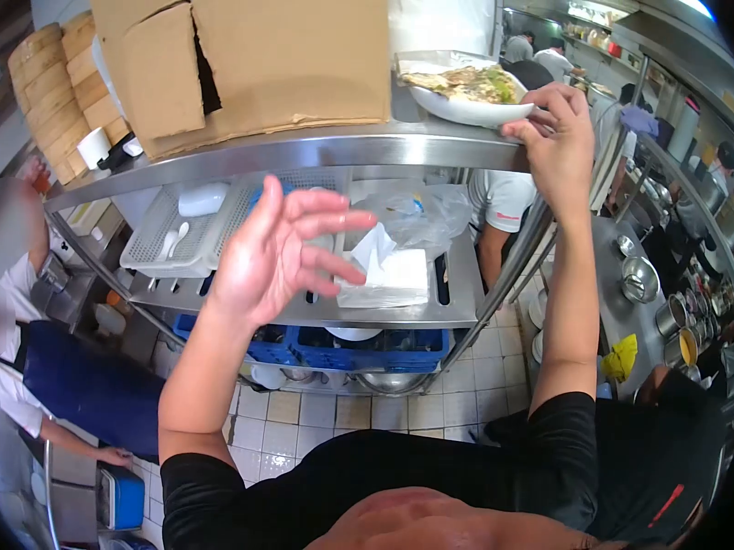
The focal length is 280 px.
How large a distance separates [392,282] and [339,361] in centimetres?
46.9

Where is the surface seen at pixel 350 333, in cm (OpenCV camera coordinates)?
(-5.1, 18.2, 86.7)

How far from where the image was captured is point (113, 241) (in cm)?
125.9

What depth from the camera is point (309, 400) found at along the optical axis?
1501 mm

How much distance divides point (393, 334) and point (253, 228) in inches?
33.88

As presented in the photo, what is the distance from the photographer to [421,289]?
61.1cm

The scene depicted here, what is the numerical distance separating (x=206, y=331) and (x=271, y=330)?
783 millimetres

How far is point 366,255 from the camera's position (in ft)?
1.834

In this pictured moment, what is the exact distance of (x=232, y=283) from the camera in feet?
0.647

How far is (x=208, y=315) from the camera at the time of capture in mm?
217

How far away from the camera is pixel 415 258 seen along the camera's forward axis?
62.7 centimetres

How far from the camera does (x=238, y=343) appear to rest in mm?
243

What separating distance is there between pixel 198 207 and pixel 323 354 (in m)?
0.660

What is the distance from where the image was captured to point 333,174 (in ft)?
2.796

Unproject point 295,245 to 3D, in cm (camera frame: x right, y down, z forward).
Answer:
(-6.5, -2.7, 25.1)

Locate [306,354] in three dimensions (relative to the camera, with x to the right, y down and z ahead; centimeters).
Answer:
(-20.2, 27.1, 91.8)

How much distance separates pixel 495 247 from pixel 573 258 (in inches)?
24.60

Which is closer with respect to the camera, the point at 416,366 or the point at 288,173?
the point at 288,173

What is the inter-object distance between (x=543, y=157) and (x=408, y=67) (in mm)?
282
